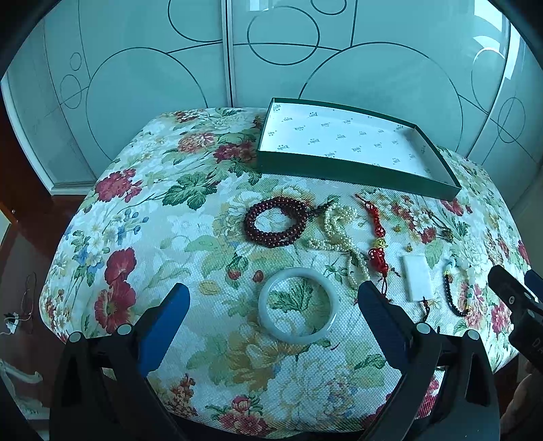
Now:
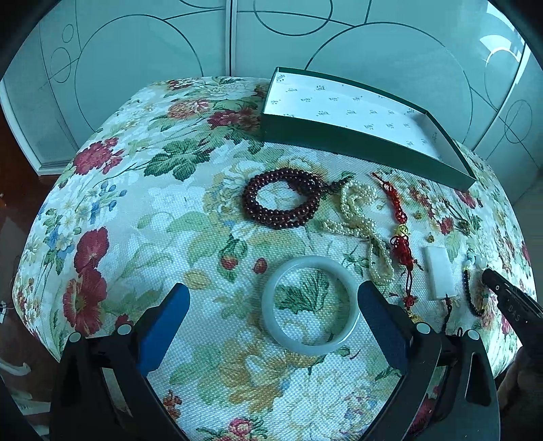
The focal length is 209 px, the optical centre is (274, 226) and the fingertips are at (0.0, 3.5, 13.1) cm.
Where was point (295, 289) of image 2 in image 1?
[285, 293]
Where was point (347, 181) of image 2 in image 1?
[330, 205]
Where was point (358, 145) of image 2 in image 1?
[343, 171]
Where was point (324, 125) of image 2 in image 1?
[312, 157]
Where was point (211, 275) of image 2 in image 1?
[220, 284]
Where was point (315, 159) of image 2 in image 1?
[305, 187]
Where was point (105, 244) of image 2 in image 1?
[133, 261]
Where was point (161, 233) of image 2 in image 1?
[180, 253]
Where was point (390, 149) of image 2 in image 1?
[373, 172]
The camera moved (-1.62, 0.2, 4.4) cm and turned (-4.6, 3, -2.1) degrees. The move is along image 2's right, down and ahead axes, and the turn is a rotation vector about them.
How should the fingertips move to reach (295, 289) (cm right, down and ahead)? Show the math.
In image 1: (285, 293)
Lens distortion: small
Without the rotation = (285, 293) rotated by (4.6, -3, 2.1) degrees = (272, 275)
Disparity in x = 272 - 295 = -23 px
Pixels from centre = 272 - 274 = -2 px
Depth = (focal length * move right - pixels from centre * move ahead) / disparity = (209 * (-1.62) - (-2) * 4.4) / (-23) = (-338.58 - (-8.8)) / (-23) = -329.78 / (-23) = 14.3 cm
Right of the camera = (x - centre x) * depth / focal length = (295 - 274) * 14.3 / 209 = 1.4 cm
Down from the camera = (y - centre y) * depth / focal length = (289 - 226) * 14.3 / 209 = 4.3 cm
Offset = (right, down, depth) - fingertips = (1.4, 4.3, 14.3) - (0.0, 3.5, 13.1) = (1.4, 0.8, 1.2) cm
Is that point where the fingertips would close? maybe
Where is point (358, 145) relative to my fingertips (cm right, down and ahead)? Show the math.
In image 1: (343, 171)
Lens distortion: too large to triangulate
Depth: about 20.6 cm
Right of the camera: about 9.4 cm
Down from the camera: about -9.1 cm
Offset = (right, down, depth) - fingertips = (9.4, -9.1, 20.6) - (0.0, 3.5, 13.1) = (9.4, -12.6, 7.5) cm
Is that point where the fingertips would close? no
